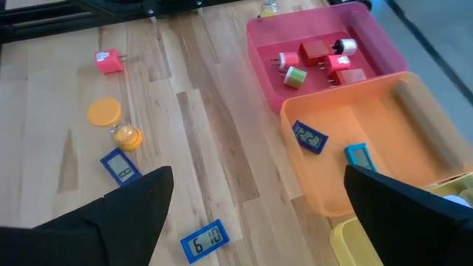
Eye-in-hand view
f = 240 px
### Tell me how wide the blue clock at (209, 239) is.
A) 18.4 cm
B) 3.3 cm
C) 5.9 cm
D) 10.4 cm
B) 3.3 cm

### Estimate the actual length of the blue clock at (209, 239).
A) 6.2 cm
B) 13.3 cm
A) 6.2 cm

### How far away from the viewer does the blue clock at (209, 239) sit?
A) 18.7 cm
B) 113.1 cm
C) 62.1 cm
D) 34.1 cm
D) 34.1 cm

